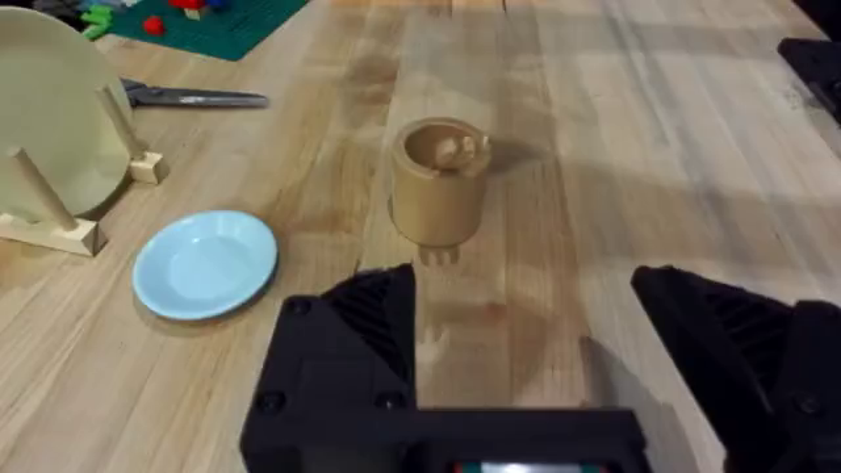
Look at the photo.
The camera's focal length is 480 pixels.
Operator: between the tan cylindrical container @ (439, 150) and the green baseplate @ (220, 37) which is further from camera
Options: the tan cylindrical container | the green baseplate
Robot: the green baseplate
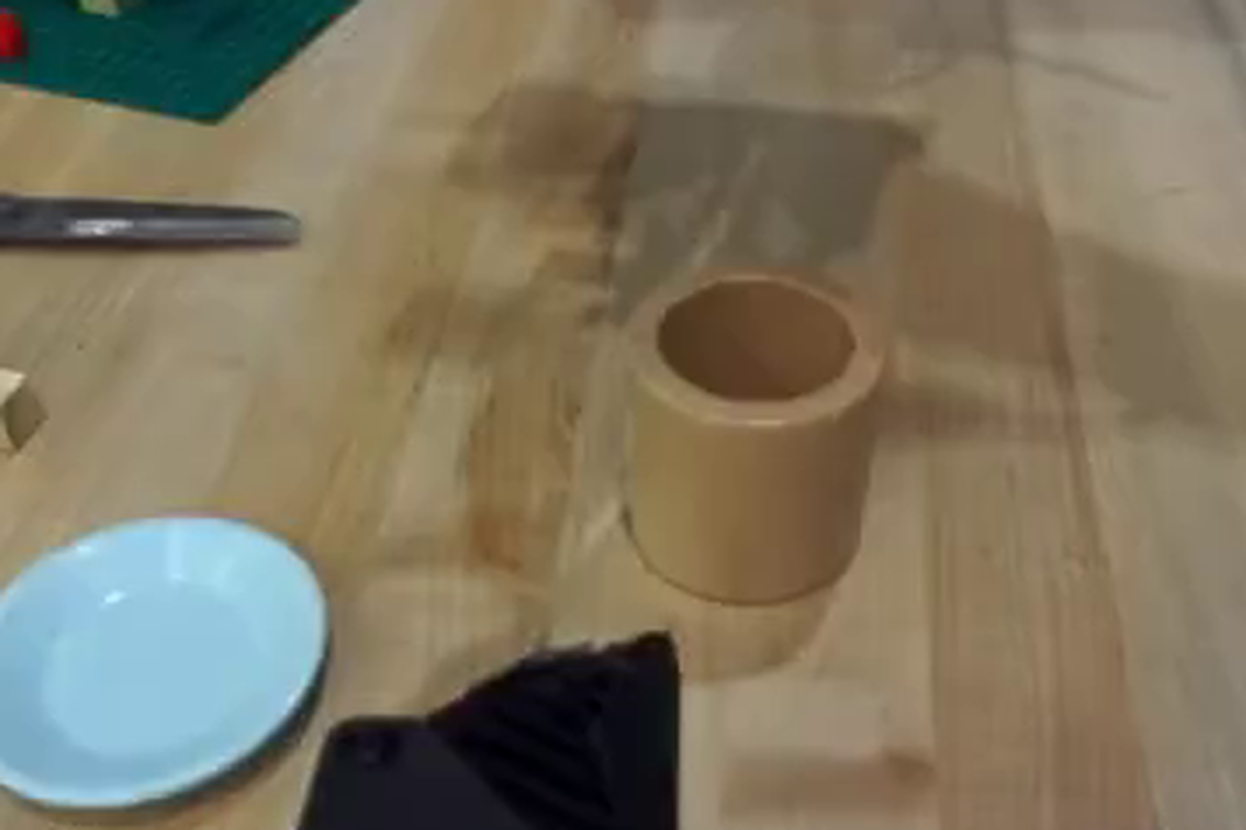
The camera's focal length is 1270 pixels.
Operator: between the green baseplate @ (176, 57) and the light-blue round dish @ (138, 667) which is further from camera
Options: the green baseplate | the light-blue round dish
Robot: the green baseplate
